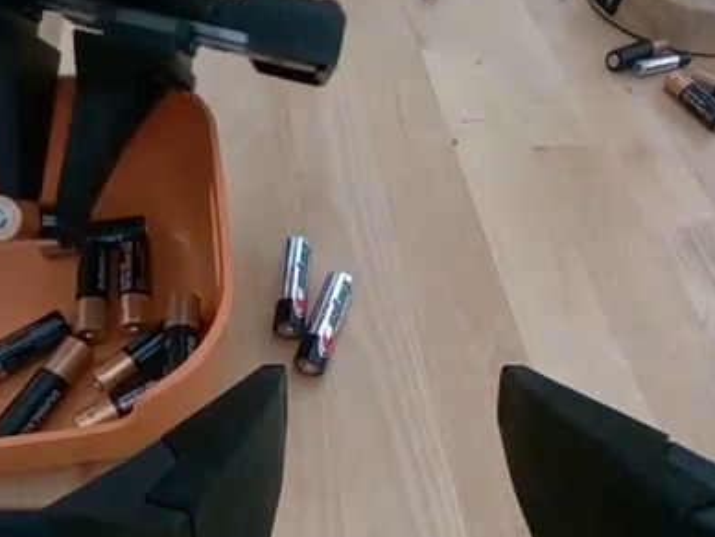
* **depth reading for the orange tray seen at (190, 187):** 10.4 in
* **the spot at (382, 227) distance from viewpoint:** 12.2 in
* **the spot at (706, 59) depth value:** 17.1 in
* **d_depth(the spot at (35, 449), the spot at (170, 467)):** 4.7 in
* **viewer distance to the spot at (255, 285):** 11.0 in
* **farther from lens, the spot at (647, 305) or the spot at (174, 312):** the spot at (647, 305)
